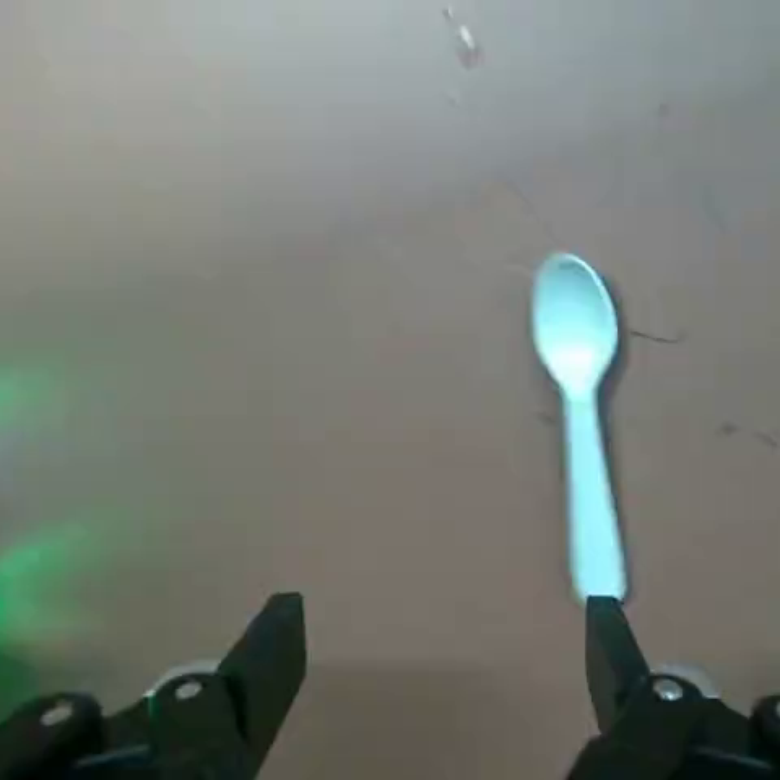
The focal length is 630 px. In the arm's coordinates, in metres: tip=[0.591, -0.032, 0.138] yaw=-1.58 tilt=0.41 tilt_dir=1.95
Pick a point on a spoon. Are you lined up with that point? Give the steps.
Spoon: pixel (580, 423)
Spot straight below the gripper: (578, 442)
Offset right in the image ≈ 0.000 m
Offset up in the image ≈ 0.008 m
Image right, in the arm's axes = (cos(yaw), sin(yaw)) = (cos(-1.58), sin(-1.58)) = (-0.009, -1.000)
Image up, in the arm's axes = (-sin(yaw), cos(yaw)) = (1.000, -0.009)
Move = offset right × image right + offset up × image up = 0.000 × (-0.009, -1.000) + 0.008 × (1.000, -0.009) = (0.008, 0.000) m
Target = tip + move = (0.591, -0.032) + (0.008, 0.000) = (0.599, -0.032) m
Length of the move = √(0.008² + 0.000²) = 0.008 m
Lined up (within 0.02 m)? 0.008 < 0.02, so yes
